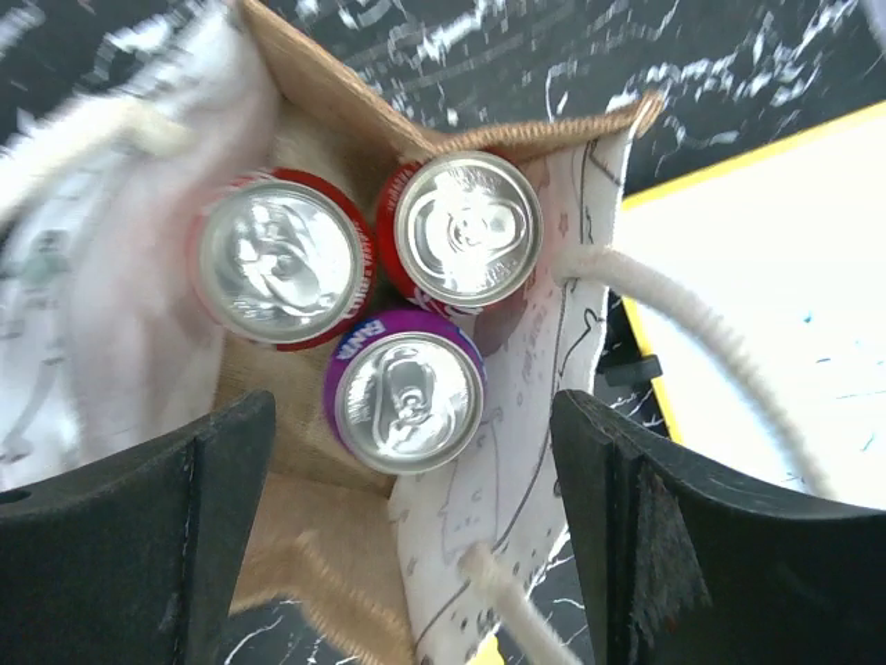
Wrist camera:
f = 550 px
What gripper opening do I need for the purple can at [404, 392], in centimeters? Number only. 5.8
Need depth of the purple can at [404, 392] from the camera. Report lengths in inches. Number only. 7.8
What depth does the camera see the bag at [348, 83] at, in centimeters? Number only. 14.0
